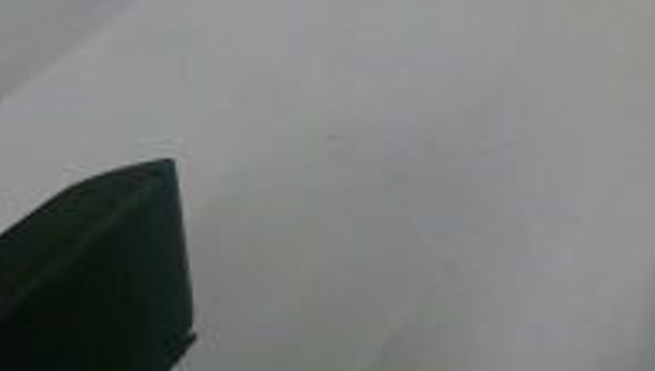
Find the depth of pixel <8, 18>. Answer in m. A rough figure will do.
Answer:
0.19
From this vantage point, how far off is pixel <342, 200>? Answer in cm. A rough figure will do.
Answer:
16
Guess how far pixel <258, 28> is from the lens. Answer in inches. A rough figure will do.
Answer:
7
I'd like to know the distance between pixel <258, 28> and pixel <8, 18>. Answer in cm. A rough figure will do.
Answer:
6
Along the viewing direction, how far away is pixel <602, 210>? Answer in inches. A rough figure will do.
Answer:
6
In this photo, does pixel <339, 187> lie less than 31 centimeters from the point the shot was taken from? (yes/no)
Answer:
yes
